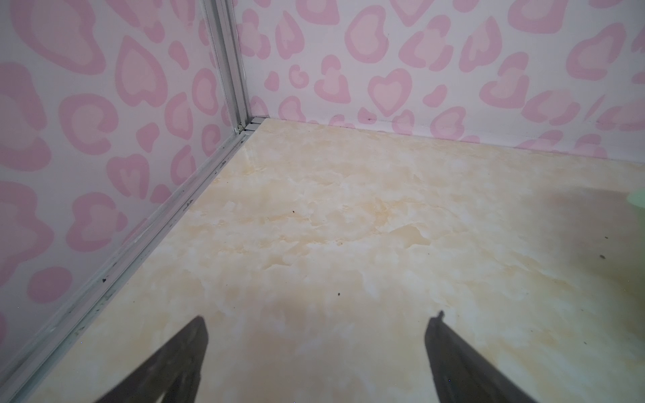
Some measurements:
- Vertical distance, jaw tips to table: 0.096 meters
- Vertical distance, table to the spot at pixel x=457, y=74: 0.086 meters
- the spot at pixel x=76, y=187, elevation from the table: 0.043 meters
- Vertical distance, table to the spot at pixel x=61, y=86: 0.123 meters
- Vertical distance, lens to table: 0.198 meters
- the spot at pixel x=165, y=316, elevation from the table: 0.000 meters
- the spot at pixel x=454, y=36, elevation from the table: 0.133 meters
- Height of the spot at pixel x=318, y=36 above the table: 0.124 meters
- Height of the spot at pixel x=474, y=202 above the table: 0.000 meters
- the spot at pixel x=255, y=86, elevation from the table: 0.040 meters
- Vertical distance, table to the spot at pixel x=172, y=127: 0.038 meters
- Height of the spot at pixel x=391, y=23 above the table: 0.144 meters
